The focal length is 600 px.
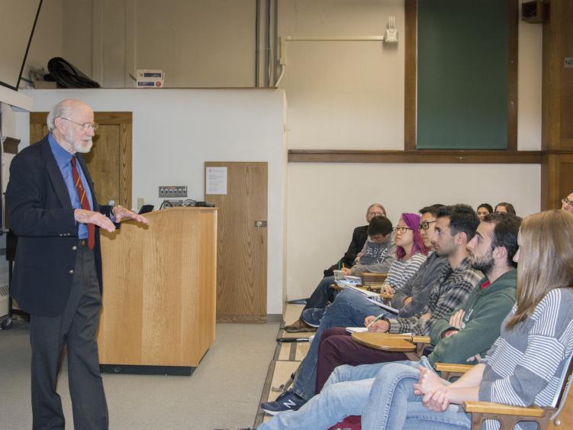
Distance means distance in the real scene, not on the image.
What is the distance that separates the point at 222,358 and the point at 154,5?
4.87m

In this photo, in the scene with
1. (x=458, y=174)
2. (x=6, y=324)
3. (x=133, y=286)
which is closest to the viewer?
(x=133, y=286)

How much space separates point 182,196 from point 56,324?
13.1 feet

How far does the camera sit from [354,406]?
2.13m

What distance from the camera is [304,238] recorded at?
747 cm

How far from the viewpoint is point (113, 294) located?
385 cm

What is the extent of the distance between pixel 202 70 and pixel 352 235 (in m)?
2.78

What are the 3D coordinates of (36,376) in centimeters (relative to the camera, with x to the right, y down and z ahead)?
(-99, 64, 235)

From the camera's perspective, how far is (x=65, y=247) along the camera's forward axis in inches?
93.6

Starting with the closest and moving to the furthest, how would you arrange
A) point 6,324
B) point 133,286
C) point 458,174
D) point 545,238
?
1. point 545,238
2. point 133,286
3. point 6,324
4. point 458,174

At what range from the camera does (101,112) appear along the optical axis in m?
6.22

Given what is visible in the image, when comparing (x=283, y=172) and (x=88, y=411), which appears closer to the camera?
(x=88, y=411)

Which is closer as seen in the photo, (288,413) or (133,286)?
(288,413)

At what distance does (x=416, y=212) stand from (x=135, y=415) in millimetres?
4941

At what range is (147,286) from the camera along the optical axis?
3.85 meters

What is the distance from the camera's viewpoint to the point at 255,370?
4217 mm

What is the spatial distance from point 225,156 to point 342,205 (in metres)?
1.82

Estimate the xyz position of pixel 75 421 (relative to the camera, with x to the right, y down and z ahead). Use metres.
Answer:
(-0.86, 0.84, 2.43)

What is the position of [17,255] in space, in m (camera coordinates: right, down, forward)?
(-1.09, 0.16, 2.42)

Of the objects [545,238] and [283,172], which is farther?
[283,172]

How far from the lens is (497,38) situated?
289 inches

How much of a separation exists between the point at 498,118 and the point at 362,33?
6.45 ft

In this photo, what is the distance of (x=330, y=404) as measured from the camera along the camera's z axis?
2160 mm
